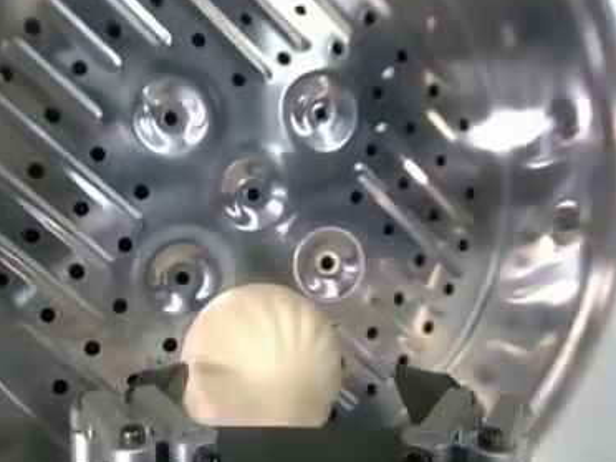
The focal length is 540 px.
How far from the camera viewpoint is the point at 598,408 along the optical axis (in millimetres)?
549

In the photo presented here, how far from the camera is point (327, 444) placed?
0.158 meters

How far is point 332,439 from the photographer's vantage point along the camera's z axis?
0.529 ft

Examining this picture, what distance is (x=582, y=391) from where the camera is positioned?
540 mm
